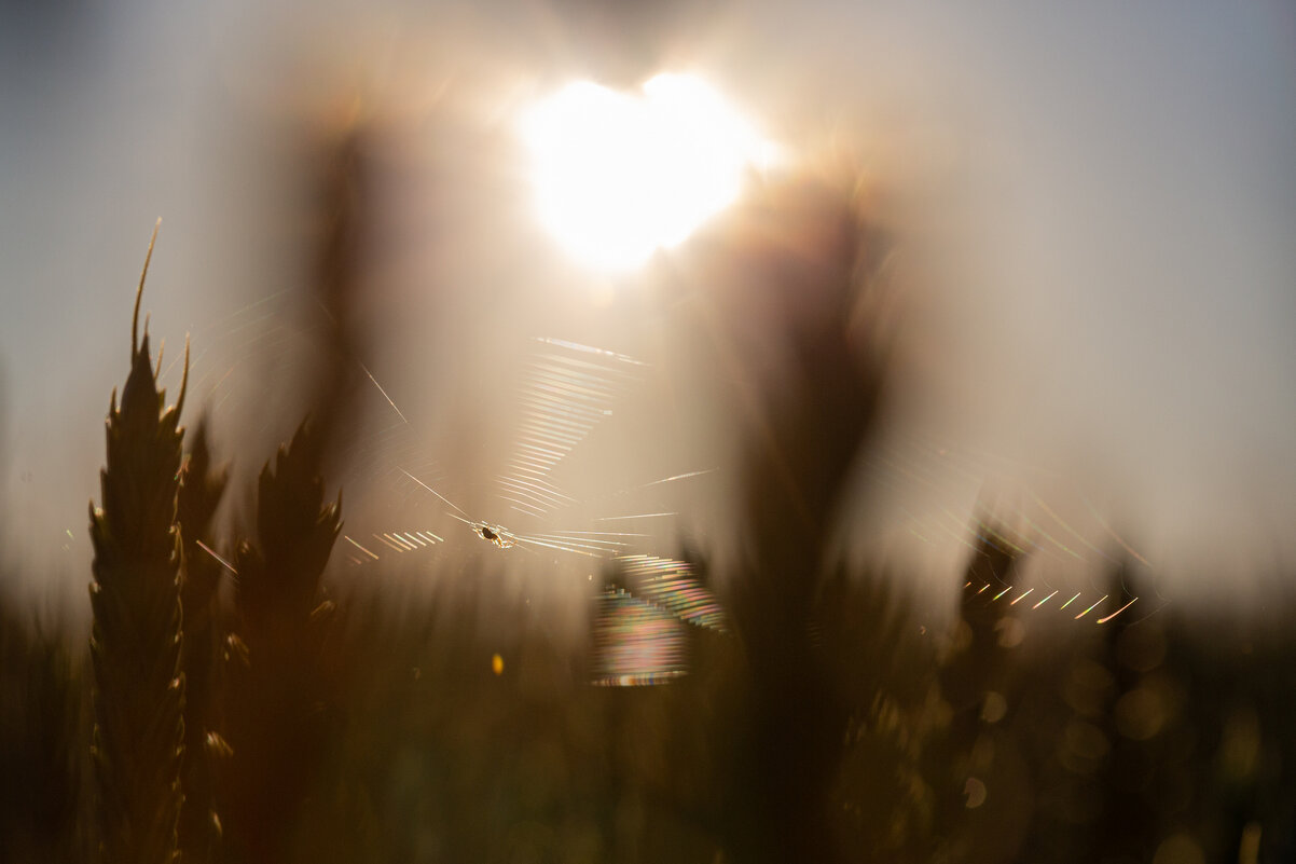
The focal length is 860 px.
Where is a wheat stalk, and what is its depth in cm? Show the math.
Location: (200, 644)
Edges: (200, 422), (200, 858)
Size in the image = 858 - 422 = 436 px
Real size ~ 8.0 cm
Distance from the camera = focal length * real size / size in the image = 860 * 8.0 / 436 = 15.8 cm
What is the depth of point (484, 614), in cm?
20.6
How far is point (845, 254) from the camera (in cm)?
21.6
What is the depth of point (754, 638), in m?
0.171
